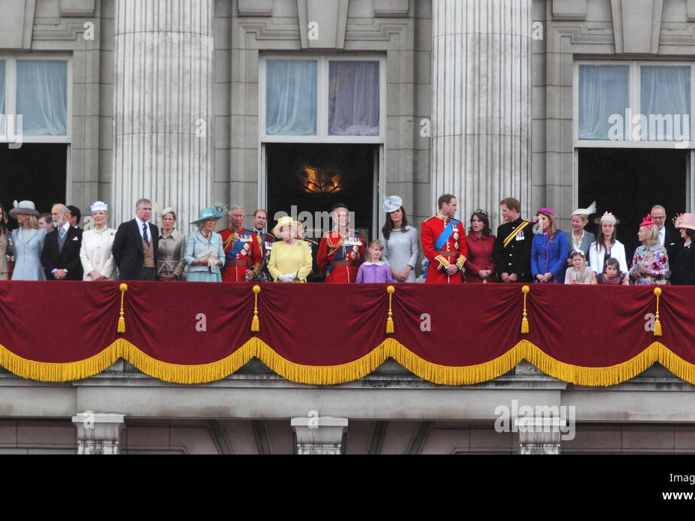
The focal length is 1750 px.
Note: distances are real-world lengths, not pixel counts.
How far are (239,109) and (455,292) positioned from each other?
24.1 feet

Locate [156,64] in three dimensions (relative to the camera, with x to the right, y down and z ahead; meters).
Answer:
(-3.33, -3.42, 30.46)

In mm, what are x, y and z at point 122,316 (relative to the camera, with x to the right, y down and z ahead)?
(-3482, 868, 27001)

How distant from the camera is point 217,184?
32.6 metres

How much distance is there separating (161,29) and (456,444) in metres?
8.84

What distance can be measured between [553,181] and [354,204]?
373cm

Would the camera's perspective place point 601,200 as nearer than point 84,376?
No

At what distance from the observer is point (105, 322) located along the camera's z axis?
27.1 metres

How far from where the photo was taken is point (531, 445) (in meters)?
27.2

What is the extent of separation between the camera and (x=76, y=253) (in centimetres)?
2850

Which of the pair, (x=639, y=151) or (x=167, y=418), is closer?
(x=167, y=418)

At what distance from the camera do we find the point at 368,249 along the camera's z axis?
28996 mm

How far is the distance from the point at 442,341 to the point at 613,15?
346 inches

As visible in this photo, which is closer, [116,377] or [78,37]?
[116,377]

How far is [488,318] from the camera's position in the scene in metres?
27.3

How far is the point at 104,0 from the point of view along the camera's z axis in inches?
1286

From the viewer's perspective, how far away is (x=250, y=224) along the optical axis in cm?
3266

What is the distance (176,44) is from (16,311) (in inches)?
241

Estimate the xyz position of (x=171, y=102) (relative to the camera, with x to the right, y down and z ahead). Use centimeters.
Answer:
(-306, -276, 3042)

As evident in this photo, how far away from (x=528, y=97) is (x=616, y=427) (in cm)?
625
